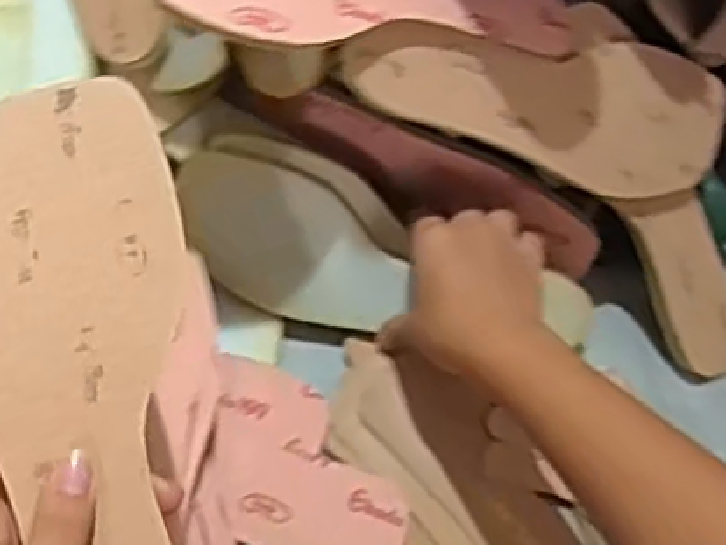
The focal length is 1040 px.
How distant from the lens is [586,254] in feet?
2.156

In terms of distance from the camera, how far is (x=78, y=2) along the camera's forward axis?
586 millimetres

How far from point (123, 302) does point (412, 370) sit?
0.282m

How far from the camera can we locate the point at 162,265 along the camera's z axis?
38.0 cm

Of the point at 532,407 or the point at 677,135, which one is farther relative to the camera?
the point at 677,135

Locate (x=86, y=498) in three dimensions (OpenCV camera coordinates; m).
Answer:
(-0.093, 0.075, 0.352)

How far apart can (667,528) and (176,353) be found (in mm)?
237

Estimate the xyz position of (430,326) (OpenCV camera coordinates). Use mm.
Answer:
(34, 27, 557)

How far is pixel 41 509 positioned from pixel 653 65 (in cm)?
41.9

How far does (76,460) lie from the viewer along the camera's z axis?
1.166 feet

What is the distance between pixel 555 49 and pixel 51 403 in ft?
1.102

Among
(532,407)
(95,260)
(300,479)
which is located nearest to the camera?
(95,260)

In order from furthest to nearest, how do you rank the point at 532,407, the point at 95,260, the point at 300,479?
the point at 300,479 → the point at 532,407 → the point at 95,260

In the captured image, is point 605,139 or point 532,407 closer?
point 532,407

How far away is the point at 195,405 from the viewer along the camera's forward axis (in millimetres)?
528

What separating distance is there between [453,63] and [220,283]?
20.2 centimetres

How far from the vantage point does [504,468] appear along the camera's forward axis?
2.000 ft

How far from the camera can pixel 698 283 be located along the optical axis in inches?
25.71

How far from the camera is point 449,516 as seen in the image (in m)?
0.603

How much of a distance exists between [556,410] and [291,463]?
6.58 inches

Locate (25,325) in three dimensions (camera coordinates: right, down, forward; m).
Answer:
(-0.118, 0.019, 0.358)

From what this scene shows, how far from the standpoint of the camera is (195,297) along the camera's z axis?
1.795 ft

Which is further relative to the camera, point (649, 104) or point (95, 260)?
point (649, 104)
